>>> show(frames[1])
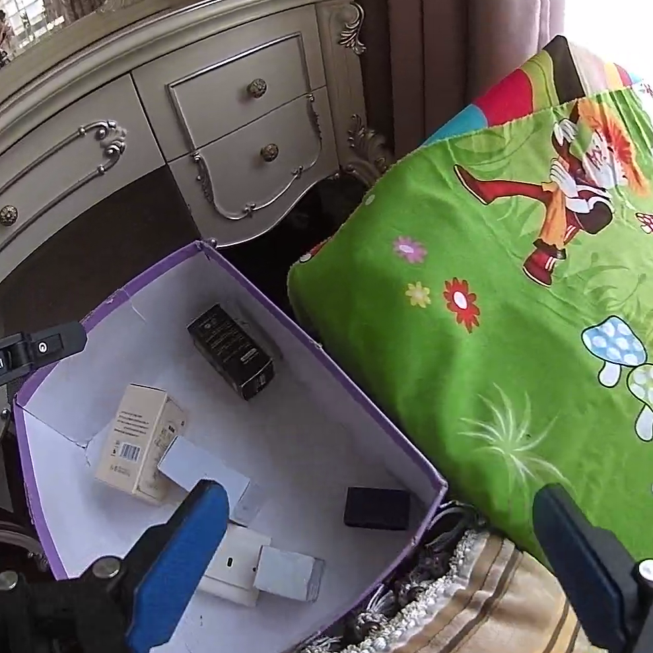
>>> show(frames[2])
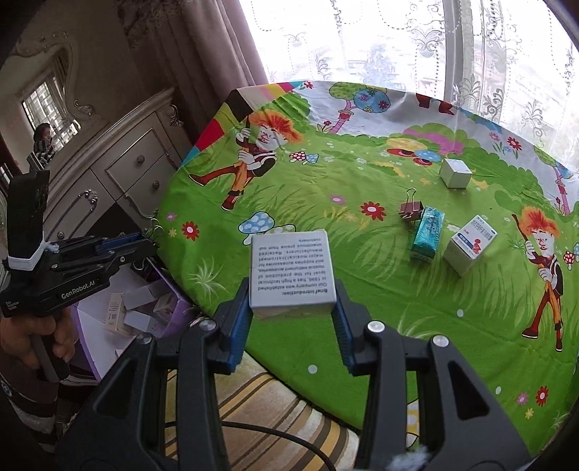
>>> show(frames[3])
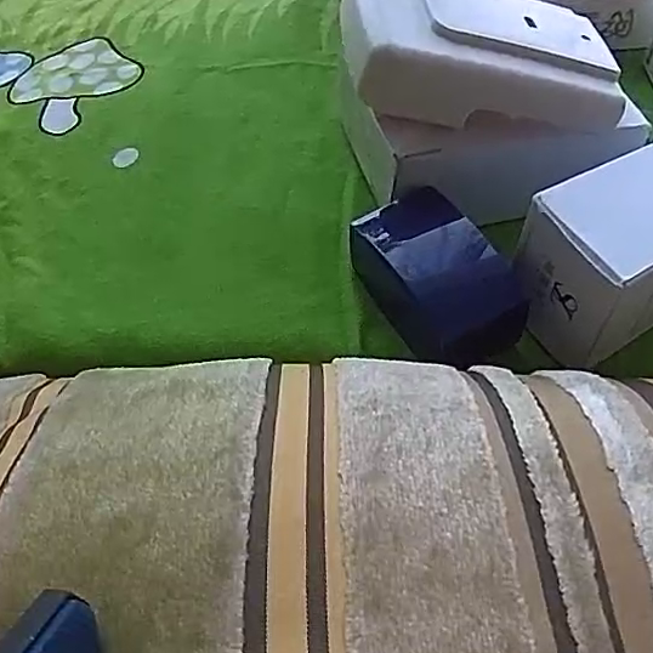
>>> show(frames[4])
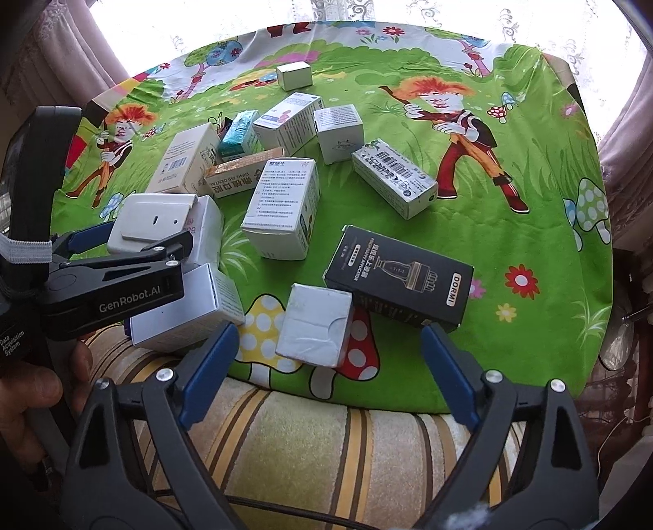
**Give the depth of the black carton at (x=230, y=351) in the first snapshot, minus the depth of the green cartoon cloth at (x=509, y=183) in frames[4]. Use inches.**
6.1 in.

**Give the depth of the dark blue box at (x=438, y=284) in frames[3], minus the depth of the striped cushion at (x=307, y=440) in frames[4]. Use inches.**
3.4 in.

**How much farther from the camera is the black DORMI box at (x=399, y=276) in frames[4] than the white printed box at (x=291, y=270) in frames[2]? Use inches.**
1.3 in.

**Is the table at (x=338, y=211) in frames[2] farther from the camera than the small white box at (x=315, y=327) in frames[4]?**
Yep.

